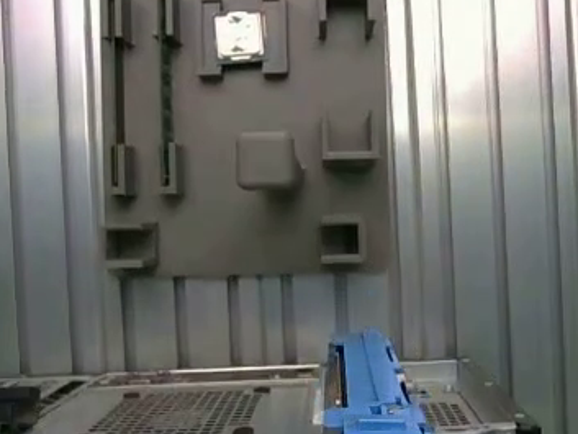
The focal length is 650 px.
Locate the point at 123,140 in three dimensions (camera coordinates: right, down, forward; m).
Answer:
(-0.117, -0.055, 0.472)

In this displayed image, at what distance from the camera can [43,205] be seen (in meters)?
0.488

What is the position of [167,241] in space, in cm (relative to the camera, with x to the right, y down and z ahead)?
(-8.7, 1.8, 47.5)

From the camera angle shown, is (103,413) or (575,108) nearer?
(103,413)

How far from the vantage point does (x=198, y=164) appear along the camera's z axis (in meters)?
0.475

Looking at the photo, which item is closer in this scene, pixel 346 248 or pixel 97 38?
pixel 346 248

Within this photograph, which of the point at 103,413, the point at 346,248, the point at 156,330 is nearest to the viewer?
the point at 103,413

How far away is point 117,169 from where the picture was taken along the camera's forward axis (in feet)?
1.510

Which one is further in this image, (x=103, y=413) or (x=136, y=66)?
(x=136, y=66)

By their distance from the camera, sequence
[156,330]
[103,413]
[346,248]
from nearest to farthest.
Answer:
[103,413] < [346,248] < [156,330]

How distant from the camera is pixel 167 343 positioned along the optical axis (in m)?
0.480

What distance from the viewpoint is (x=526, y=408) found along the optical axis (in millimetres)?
460

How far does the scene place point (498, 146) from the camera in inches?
18.38

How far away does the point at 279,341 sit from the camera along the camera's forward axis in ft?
1.556

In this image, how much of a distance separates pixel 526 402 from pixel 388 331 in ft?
0.373

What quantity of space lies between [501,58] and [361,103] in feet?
0.359

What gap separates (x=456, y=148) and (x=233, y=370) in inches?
8.93

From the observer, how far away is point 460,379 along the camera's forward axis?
0.437m

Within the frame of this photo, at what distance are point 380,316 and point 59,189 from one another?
25.3 cm

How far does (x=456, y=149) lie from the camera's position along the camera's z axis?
46.7 centimetres

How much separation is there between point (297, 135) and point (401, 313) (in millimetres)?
150

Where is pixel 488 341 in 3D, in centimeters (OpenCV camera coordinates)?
(14.6, 9.1, 46.3)
